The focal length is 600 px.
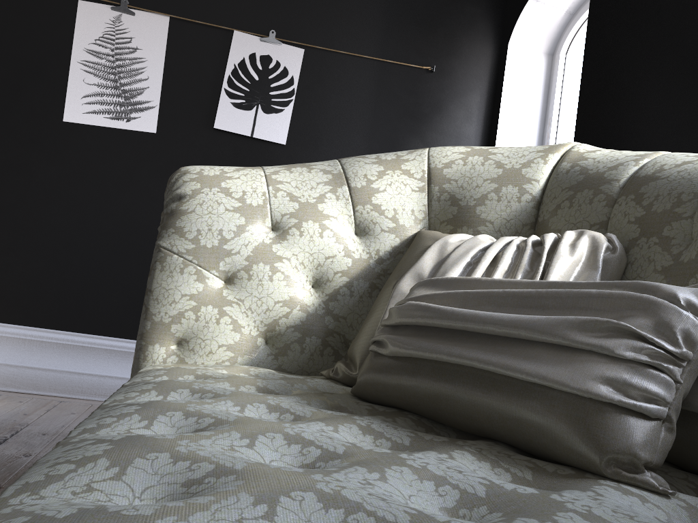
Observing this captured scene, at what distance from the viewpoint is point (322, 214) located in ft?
5.08

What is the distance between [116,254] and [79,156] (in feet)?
1.79

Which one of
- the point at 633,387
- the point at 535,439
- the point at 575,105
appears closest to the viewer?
the point at 633,387

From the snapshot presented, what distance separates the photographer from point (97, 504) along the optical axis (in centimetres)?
39

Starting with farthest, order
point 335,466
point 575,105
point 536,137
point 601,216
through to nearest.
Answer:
point 536,137
point 575,105
point 601,216
point 335,466

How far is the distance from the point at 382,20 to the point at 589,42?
1.28 m

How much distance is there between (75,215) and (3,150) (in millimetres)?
475

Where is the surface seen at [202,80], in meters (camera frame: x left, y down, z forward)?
(0.81, -1.07, 3.33)

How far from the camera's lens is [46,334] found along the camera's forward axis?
3078 mm

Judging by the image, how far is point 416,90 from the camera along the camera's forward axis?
3.61 meters

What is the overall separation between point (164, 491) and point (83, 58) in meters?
3.28

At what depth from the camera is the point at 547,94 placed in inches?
146

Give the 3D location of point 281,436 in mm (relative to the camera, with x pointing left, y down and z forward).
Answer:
(69, 166, 617)

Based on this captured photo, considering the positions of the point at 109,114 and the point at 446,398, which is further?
the point at 109,114

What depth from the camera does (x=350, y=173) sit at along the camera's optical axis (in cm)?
162

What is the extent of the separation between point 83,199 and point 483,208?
2.40m

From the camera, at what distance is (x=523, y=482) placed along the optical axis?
63 cm

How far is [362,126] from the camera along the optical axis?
352 centimetres

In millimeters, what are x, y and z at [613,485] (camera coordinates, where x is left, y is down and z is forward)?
(-260, 208, 593)

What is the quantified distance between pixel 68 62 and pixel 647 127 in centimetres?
280

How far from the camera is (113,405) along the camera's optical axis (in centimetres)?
78

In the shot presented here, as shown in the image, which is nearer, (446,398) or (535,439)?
(535,439)

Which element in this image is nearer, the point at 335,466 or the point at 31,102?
the point at 335,466
